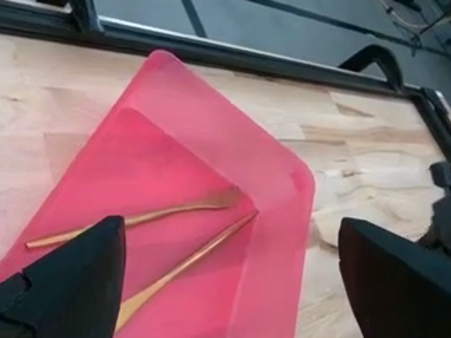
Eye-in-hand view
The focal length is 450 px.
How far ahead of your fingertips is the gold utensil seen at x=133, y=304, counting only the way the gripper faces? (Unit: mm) 161
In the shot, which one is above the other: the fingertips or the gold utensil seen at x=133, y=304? the fingertips
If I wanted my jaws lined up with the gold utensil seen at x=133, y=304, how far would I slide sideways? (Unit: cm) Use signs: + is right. -5.1
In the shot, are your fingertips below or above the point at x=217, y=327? above
